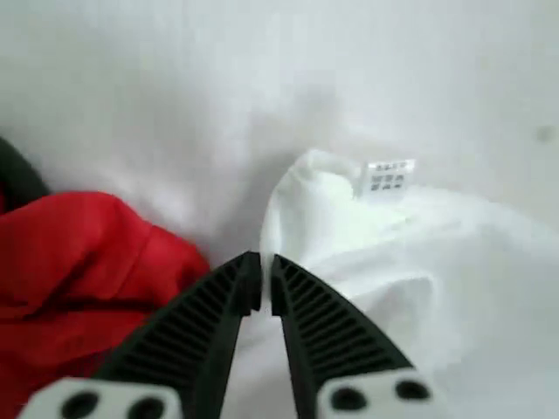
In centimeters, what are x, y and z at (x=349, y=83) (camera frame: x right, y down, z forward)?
(2.3, -4.2, 13.1)

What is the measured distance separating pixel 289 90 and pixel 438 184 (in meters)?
0.066

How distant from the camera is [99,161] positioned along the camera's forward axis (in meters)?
0.142

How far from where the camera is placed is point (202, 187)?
147 millimetres

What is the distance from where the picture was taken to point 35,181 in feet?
0.438

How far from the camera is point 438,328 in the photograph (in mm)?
176

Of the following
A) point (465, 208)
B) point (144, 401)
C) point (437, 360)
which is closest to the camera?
point (144, 401)

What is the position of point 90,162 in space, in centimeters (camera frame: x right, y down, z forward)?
(-6.8, -1.7, 14.2)

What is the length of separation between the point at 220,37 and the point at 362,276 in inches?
3.91

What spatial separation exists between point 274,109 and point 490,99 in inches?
2.89

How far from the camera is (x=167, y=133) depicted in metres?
0.137

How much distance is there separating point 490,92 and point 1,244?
0.166 meters

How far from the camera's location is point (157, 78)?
0.424 ft

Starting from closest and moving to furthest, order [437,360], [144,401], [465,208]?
1. [144,401]
2. [465,208]
3. [437,360]

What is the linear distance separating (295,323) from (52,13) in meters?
0.116

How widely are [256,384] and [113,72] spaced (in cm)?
15.2

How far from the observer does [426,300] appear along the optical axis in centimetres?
16.8

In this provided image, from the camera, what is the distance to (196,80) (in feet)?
0.426

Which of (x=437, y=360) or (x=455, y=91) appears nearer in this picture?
(x=455, y=91)

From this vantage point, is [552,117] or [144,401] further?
[552,117]

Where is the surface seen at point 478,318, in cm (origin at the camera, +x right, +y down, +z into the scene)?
(8.9, 4.9, 17.8)

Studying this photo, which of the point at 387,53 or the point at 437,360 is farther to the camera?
the point at 437,360

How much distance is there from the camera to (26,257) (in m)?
0.126
